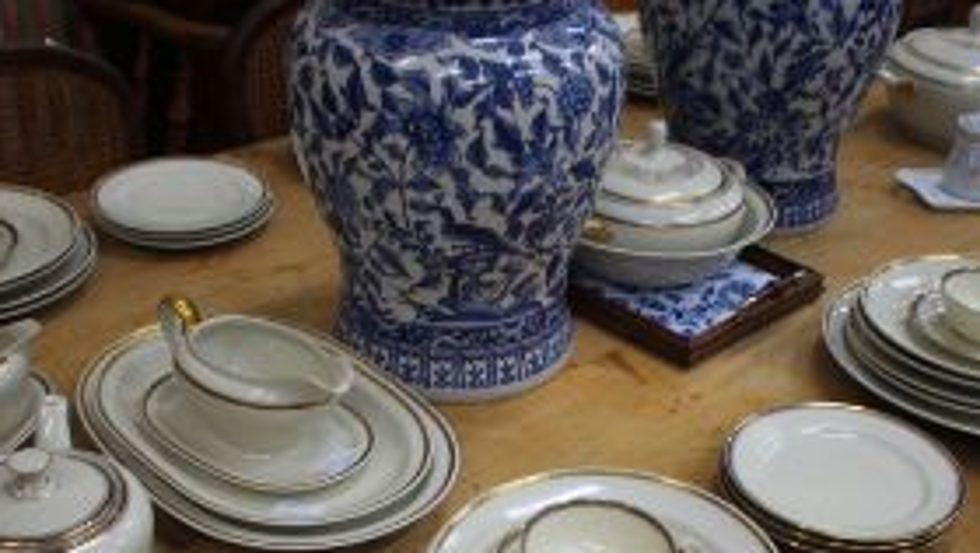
### Kindly provide the distance between the porcelain saucer seen at column 250, row 470 and the blue and white vase seen at column 456, row 141. Answer in a sentence.
The distance of the porcelain saucer seen at column 250, row 470 from the blue and white vase seen at column 456, row 141 is about 1.1 ft.

### Depth of the blue and white vase seen at column 456, row 141 from the viewer? Answer in a sentence.
In this image, the depth of the blue and white vase seen at column 456, row 141 is roughly 4.9 ft.

### Which is farther out, the wooden tray seen at column 708, row 334 or the porcelain saucer seen at column 250, row 470? Answer in a sentence.
Comparing how far the wooden tray seen at column 708, row 334 and the porcelain saucer seen at column 250, row 470 are from the camera, the farther is the wooden tray.

